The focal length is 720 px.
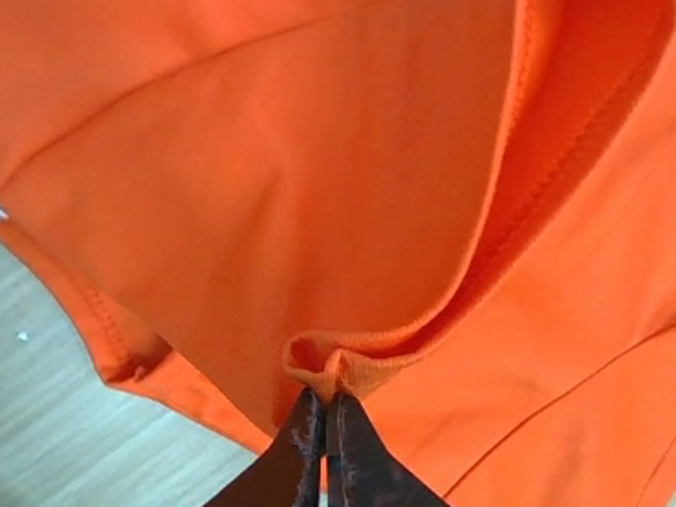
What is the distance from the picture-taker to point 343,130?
23.8 cm

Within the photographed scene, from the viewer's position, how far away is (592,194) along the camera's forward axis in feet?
0.953

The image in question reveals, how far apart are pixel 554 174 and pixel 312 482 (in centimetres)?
12.5

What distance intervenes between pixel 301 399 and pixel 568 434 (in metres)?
0.225

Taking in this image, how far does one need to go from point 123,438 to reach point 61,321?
5.2cm

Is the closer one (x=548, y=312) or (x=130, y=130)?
(x=130, y=130)

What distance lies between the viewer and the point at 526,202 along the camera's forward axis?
0.191 meters

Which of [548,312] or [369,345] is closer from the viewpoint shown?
[369,345]

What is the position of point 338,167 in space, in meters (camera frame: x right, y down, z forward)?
(0.000, -0.027, 0.235)

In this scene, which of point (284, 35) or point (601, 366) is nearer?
point (284, 35)

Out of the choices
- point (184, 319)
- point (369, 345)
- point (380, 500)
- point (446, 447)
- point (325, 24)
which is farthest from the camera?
point (446, 447)

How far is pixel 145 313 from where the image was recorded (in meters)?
0.228

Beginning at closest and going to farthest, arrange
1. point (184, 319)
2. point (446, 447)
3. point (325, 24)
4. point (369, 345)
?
1. point (369, 345)
2. point (184, 319)
3. point (325, 24)
4. point (446, 447)

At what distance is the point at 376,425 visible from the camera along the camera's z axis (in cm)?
29.2

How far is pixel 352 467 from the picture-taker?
0.098 meters

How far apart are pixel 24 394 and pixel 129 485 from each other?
55 mm

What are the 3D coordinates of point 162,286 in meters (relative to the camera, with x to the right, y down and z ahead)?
(-0.056, 0.011, 0.229)

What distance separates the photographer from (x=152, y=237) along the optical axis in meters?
0.231

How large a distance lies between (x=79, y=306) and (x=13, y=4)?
9.7 cm

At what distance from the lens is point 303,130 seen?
0.240 meters

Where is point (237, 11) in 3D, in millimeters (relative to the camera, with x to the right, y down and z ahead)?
(-33, -78, 240)

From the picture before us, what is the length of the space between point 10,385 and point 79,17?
0.129 metres

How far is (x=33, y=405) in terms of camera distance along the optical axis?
0.259m
